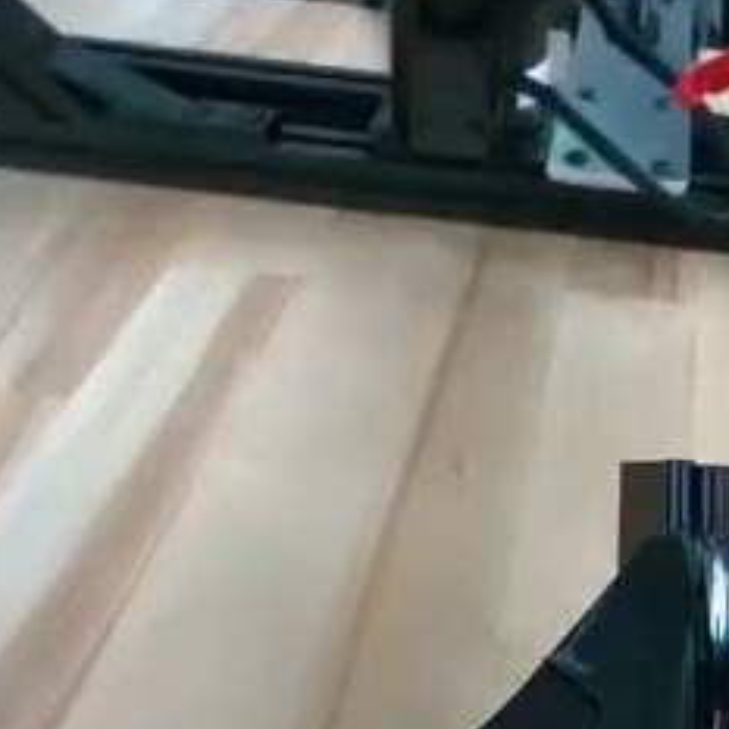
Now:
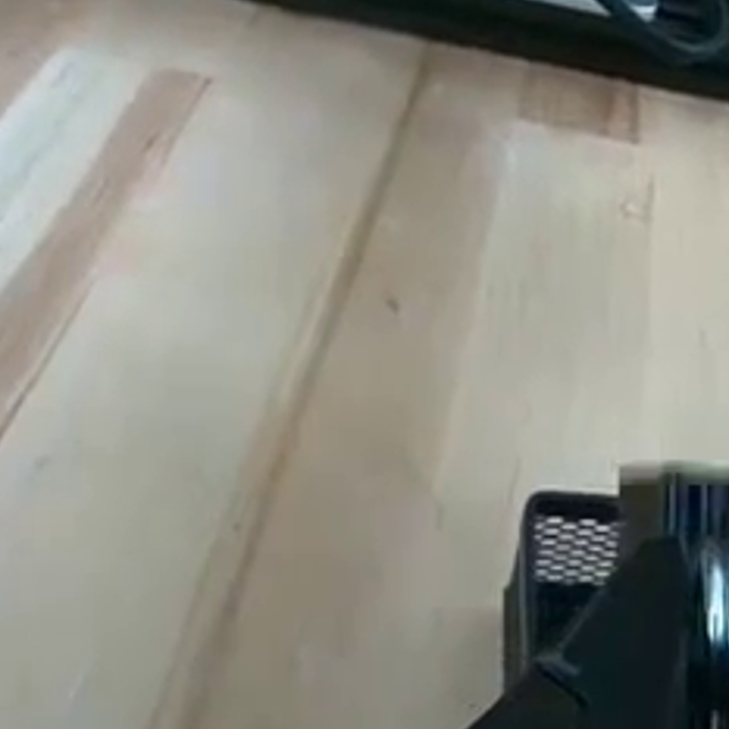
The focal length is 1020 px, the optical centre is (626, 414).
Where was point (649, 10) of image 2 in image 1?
[681, 185]
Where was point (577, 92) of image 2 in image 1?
[622, 261]
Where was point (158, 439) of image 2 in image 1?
[256, 603]
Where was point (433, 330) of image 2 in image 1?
[497, 488]
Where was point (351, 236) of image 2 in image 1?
[423, 408]
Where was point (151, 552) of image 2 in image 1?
[252, 705]
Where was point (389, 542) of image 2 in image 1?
[462, 686]
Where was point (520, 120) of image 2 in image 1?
[571, 291]
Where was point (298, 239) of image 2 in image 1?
[376, 415]
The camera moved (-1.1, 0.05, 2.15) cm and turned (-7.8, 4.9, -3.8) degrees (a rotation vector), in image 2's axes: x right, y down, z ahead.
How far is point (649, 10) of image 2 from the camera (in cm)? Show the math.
In image 1: (681, 185)
Lens distortion: small
With the camera's turn undone = (681, 185) rotated by (7.8, -4.9, 3.8) degrees = (614, 36)
Disparity in x = 614 − 649 = -35 px
Pixels from centre = 614 − 626 = -12 px
Depth = (focal length × move right − pixels from centre × move ahead) / disparity = (1020 × (-1.1) − (-12) × 2.15) / (-35) = (-1122 − (-25.8)) / (-35) = -1096.2 / (-35) = 31.3 cm
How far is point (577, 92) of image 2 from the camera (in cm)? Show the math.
In image 1: (622, 261)
Lens distortion: small
With the camera's turn undone = (622, 261) rotated by (7.8, -4.9, 3.8) degrees = (548, 111)
Disparity in x = 548 − 577 = -29 px
Pixels from centre = 548 − 626 = -78 px
Depth = (focal length × move right − pixels from centre × move ahead) / disparity = (1020 × (-1.1) − (-78) × 2.15) / (-29) = (-1122 − (-167.7)) / (-29) = -954.3 / (-29) = 32.9 cm
